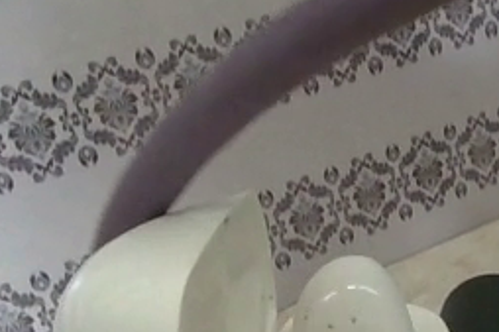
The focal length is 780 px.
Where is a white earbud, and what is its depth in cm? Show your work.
Pixel: (352, 319)
Edge pixels: (295, 314), (409, 314)
Size in the image = 409 − 295 = 114 px
Actual size ≈ 1.3 cm
Depth = focal length × actual size ÷ size in the image = 780 × 1.3 ÷ 114 = 8.9 cm
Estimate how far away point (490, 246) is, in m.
0.682
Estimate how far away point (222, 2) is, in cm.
57.5
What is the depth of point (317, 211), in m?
0.649
